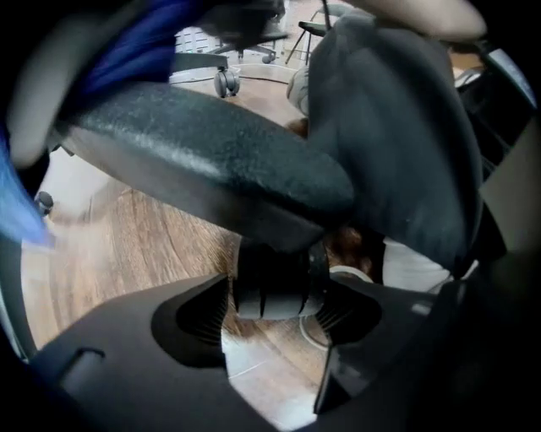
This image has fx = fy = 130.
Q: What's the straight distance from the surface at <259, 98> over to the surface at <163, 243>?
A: 33.1 centimeters
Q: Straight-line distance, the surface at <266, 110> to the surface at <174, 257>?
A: 28.2 centimeters
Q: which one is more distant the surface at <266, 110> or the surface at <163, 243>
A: the surface at <266, 110>
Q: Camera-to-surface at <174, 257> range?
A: 10.4 centimeters
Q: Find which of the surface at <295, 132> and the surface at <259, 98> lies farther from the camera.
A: the surface at <259, 98>
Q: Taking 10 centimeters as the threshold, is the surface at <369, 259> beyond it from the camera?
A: yes
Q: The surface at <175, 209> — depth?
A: 12.1 centimeters
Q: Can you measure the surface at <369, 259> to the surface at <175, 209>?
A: 23.4 centimeters
